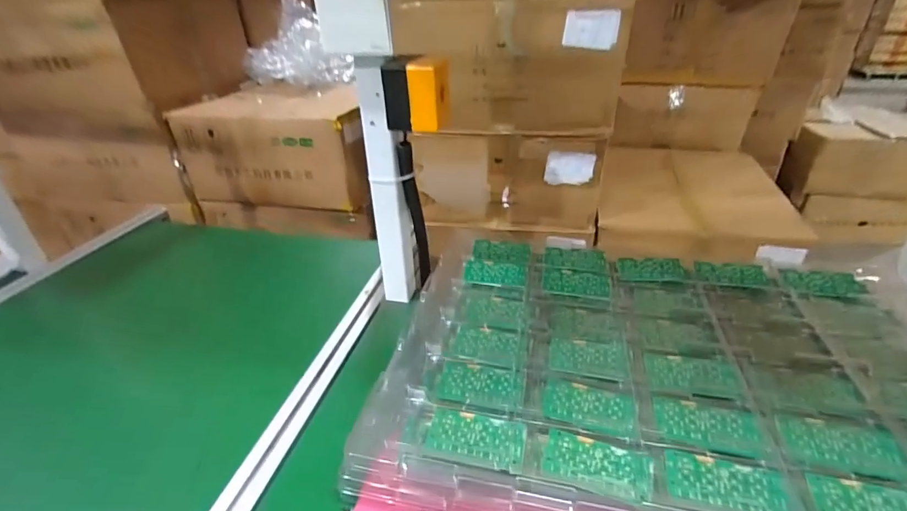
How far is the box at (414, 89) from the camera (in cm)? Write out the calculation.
Opposite edges: (414, 56), (414, 132)
True span ≈ 9.1 cm
Apparent span = 132 - 56 = 76 px
Focal length ≈ 440 px
Depth = focal length · true span / apparent span = 440 · 9.1 / 76 = 52.7 cm
